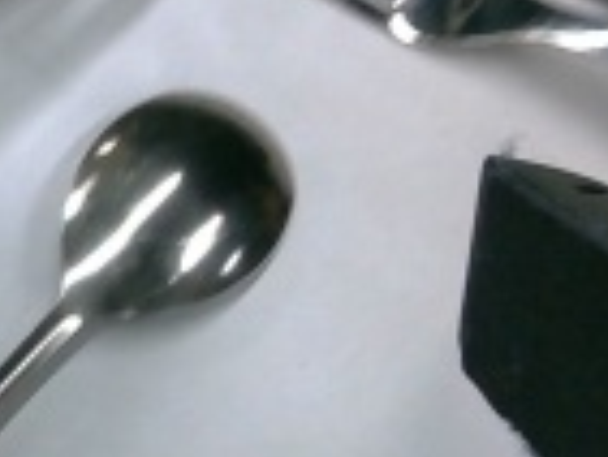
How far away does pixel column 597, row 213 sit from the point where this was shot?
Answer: Approx. 90 millimetres.
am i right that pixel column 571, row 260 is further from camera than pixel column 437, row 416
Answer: No.
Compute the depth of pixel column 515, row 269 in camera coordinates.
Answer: Approx. 97 millimetres.
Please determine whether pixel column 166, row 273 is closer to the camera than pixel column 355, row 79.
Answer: Yes.
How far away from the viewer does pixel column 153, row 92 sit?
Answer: Approx. 181 millimetres.
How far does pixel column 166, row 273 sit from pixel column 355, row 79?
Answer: Approx. 58 millimetres.
